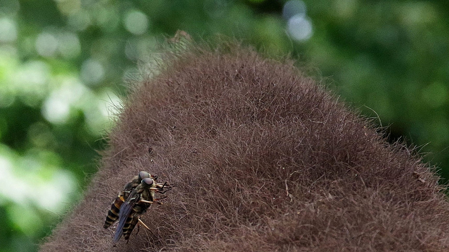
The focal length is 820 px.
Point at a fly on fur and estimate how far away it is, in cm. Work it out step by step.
Position in the image: (133, 204)
Edge pixels: (113, 241), (155, 175)
Apparent size = sqrt((155 - 113)^2 + (241 - 175)^2) = 78 px
Physical size ≈ 2.1 cm
Distance = focal length * physical size / apparent size = 820 * 2.1 / 78 = 22.1 cm
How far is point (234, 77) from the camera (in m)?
0.253
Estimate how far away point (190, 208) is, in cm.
21.4
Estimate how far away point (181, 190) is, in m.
0.219
